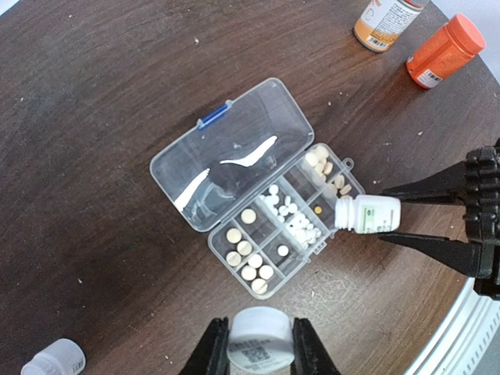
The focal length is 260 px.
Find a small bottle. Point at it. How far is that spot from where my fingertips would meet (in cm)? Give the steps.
Where the fingertips would meet: at (259, 331), depth ≈ 9.3 cm
Small bottle: at (367, 214), depth ≈ 17.0 cm
Ahead = object depth - fingertip depth = 17.0 - 9.3 = 7.7 cm
Right of the fingertips ≈ 7.5 cm
Down from the fingertips ≈ -4.0 cm
Total distance = √(ahead² + right² + down²) = √(7.7² + 7.5² + (-4.0)²) = 11.5 cm
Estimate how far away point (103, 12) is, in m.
0.22
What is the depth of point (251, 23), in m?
0.25
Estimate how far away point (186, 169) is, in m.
0.20
